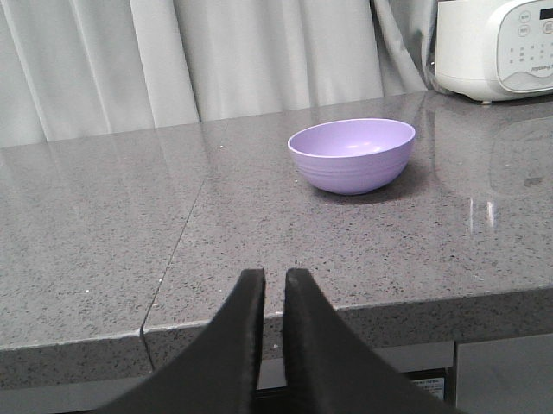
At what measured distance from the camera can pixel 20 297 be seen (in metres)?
0.363

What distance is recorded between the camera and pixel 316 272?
0.337 meters

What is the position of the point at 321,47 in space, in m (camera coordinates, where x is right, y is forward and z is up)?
(0.092, 0.853, 0.292)

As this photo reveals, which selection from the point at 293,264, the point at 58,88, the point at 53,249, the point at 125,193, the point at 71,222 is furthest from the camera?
the point at 58,88

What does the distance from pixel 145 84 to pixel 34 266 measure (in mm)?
550

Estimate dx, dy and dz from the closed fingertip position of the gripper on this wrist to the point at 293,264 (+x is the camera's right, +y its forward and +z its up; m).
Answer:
(0.015, 0.231, -0.028)

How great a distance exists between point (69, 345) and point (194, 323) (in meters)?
0.090

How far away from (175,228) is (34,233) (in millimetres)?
170

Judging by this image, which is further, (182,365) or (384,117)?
(384,117)

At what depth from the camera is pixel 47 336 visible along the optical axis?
0.310 metres

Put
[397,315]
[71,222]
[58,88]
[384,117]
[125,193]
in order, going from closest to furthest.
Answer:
[397,315] → [71,222] → [125,193] → [384,117] → [58,88]

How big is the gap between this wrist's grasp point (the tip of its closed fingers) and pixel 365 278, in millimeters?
215

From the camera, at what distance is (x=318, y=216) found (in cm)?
42.3

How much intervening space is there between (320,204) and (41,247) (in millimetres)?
291

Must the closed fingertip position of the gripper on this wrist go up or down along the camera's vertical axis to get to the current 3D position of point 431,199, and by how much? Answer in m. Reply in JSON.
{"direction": "up", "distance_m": 0.024}

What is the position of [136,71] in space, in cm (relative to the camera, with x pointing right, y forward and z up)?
(-27.8, 86.3, 24.6)

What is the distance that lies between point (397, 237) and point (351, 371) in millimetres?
311

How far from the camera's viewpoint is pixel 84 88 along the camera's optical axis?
0.879 m

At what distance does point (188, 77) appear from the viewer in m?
0.854

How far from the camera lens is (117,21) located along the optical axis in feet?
2.712

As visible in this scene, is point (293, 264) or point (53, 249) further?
point (53, 249)

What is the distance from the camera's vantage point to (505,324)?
30.0 cm

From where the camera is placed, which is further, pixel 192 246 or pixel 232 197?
pixel 232 197

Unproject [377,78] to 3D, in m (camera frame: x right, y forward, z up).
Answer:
(0.204, 0.860, 0.230)

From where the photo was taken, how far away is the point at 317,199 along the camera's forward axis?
0.458 m

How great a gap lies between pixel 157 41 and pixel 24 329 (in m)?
0.638

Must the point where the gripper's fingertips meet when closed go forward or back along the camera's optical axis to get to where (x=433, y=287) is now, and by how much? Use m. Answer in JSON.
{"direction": "forward", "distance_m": 0.181}
